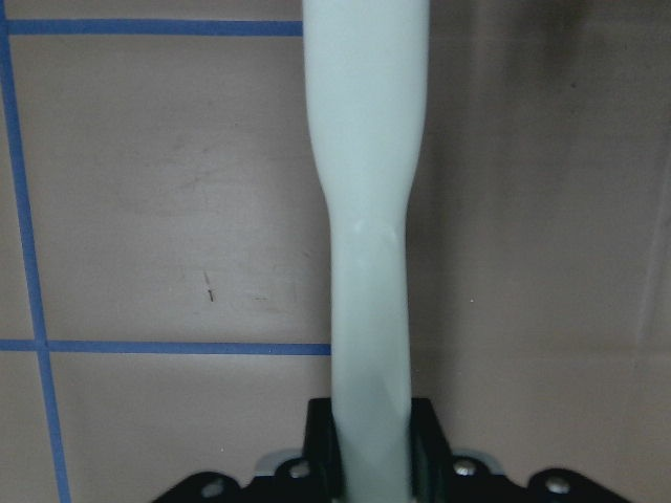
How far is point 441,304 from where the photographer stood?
38.1 cm

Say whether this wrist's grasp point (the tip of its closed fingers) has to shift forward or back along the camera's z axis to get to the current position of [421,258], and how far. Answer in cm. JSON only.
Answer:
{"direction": "forward", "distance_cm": 21.2}

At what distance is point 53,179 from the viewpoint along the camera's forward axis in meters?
0.361

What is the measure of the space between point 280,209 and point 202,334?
120 mm

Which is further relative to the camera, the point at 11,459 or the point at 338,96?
the point at 11,459

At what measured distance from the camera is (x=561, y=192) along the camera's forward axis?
36.0 centimetres

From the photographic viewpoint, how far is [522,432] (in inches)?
16.03

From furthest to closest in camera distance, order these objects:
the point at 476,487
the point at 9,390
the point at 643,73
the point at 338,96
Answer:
the point at 9,390, the point at 643,73, the point at 338,96, the point at 476,487

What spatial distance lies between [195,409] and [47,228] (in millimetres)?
184

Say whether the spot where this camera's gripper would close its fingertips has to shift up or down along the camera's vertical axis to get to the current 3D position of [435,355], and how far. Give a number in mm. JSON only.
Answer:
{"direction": "down", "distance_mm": 25}

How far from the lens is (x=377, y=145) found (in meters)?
0.144

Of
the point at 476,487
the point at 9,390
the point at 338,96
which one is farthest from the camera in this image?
the point at 9,390

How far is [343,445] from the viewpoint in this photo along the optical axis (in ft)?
0.414

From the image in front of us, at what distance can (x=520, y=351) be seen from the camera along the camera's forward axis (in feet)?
1.279

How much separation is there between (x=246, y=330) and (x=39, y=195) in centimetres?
18.6

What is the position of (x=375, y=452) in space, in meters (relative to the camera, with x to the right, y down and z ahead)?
(0.011, 0.057, 0.139)

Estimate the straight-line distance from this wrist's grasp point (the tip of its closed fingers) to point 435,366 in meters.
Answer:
0.245

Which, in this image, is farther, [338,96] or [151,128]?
[151,128]

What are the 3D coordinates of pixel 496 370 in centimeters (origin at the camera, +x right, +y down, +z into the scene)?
(12.8, 9.5, 39.4)

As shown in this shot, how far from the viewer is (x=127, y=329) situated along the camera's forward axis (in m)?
0.389

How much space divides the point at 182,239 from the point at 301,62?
0.515 feet

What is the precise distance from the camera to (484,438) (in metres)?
0.409

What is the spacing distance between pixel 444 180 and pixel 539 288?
0.114m

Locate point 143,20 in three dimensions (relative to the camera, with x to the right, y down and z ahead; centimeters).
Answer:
(-13.5, -16.1, 33.5)

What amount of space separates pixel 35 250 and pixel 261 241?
0.575ft

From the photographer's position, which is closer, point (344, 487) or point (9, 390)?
point (344, 487)

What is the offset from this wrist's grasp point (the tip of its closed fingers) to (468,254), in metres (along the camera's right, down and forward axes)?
(0.087, -0.057, 0.211)
